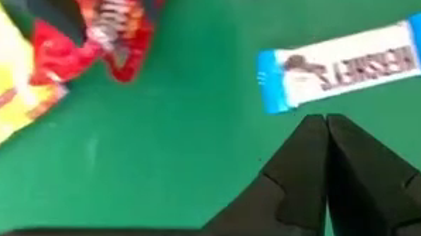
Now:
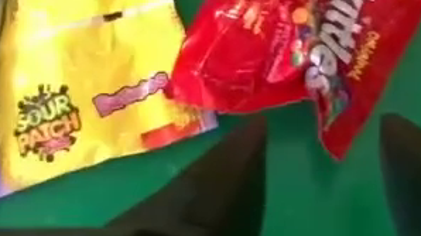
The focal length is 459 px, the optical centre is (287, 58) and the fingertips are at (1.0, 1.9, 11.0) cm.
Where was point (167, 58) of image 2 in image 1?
[27, 65]
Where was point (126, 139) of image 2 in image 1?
[18, 118]
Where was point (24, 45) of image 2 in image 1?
out of view
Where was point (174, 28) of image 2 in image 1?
[23, 47]
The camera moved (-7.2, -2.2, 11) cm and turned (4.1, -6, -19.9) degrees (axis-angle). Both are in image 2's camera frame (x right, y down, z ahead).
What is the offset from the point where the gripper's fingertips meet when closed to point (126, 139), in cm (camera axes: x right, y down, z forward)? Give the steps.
Same point in image 1: (18, 118)
Lens distortion: small
Without the rotation = (18, 118) rotated by (-4.1, 6, 19.9) degrees = (68, 64)
Disparity in y = 64 - 139 = -75 px
Pixels from centre = 64 - 58 = 6 px
Depth = (focal length * move down - pixels from centre * move ahead) / disparity = (459 * (-2.2) - 6 * 11) / (-75) = (-1009.8 - 66) / (-75) = -1075.8 / (-75) = 14.3 cm
Right of the camera = (x - centre x) * depth / focal length = (126 - 287) * 14.3 / 459 = -5.0 cm
Down from the camera = (y - centre y) * depth / focal length = (139 - 58) * 14.3 / 459 = 2.5 cm
From the fingertips = (right, down, depth) - fingertips = (-5.0, 2.5, 14.3) - (1.0, 1.9, 11.0) = (-6.0, 0.6, 3.3) cm
Between the fingers? no
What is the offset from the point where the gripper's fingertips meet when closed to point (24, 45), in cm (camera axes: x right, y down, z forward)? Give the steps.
Same point in image 1: out of view, so can't triangulate
Depth: about 14.9 cm
Right of the camera = (x - centre x) * depth / focal length = (24 - 287) * 14.9 / 459 = -8.5 cm
Down from the camera = (y - centre y) * depth / focal length = (45 - 58) * 14.9 / 459 = -0.4 cm
From the fingertips = (right, down, depth) - fingertips = (-8.5, -0.4, 14.9) - (1.0, 1.9, 11.0) = (-9.5, -2.3, 3.9) cm
Between the fingers? no
